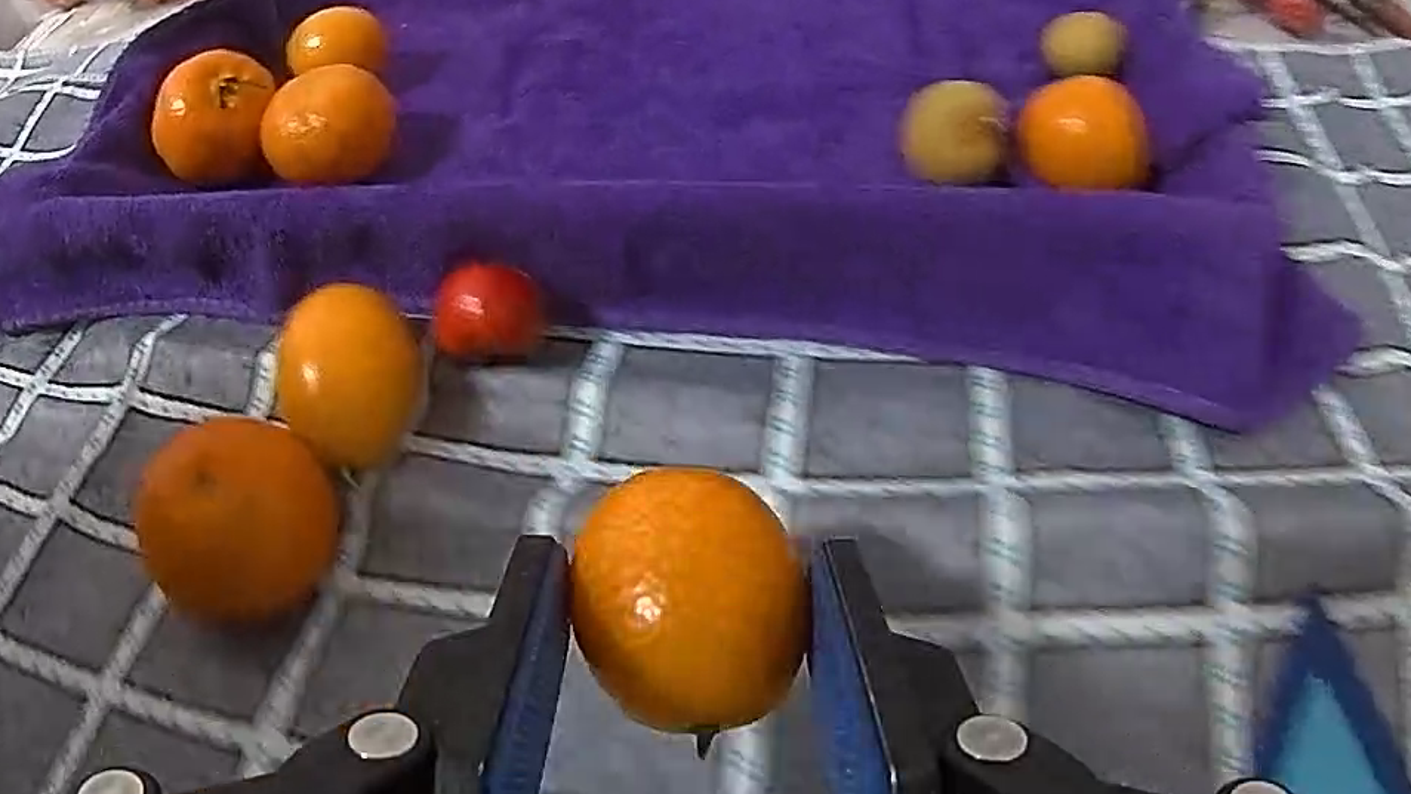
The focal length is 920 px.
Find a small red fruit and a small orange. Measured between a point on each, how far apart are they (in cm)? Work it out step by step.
Small red fruit: at (489, 308), depth ~ 19.3 cm
Small orange: at (1081, 131), depth ~ 20.4 cm
Gap in the image plane ~ 14.5 cm
Depth gap = 20.4 - 19.3 = 1.1 cm
Total distance = sqrt(gap in the image plane**2 + depth gap**2) = sqrt(14.5**2 + 1.1**2) = 14.5 cm
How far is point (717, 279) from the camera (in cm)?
19.8
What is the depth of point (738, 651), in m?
0.10
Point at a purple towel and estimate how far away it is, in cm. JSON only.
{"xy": [701, 39], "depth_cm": 29.7}
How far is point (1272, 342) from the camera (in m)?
0.17
